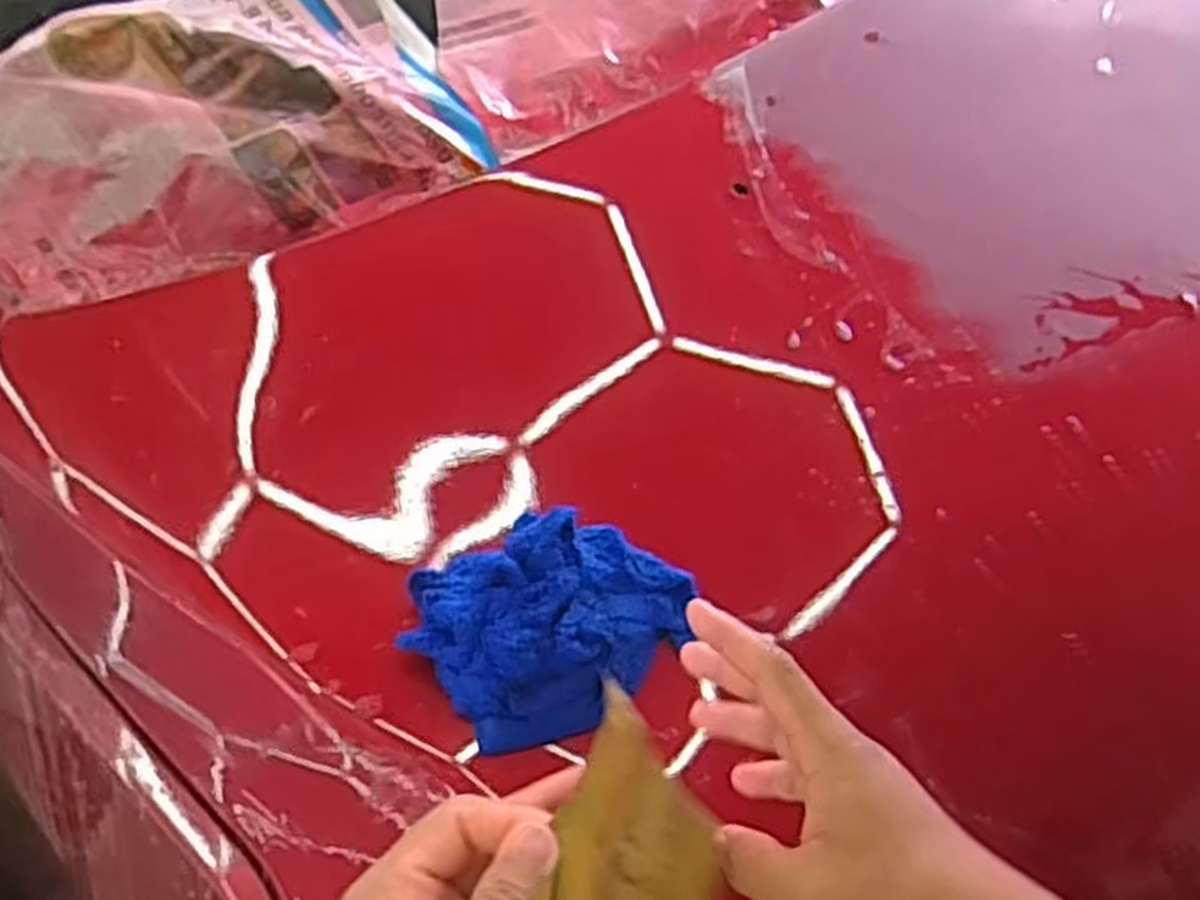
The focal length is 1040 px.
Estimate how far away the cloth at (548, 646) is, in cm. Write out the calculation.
Opposite edges: (477, 750), (696, 584)
Physical size ≈ 15.0 cm
Size in the image = √((696 − 477)² + (750 − 584)²) = 275 px
Depth = focal length × physical size ÷ size in the image = 1040 × 15.0 ÷ 275 = 56.7 cm
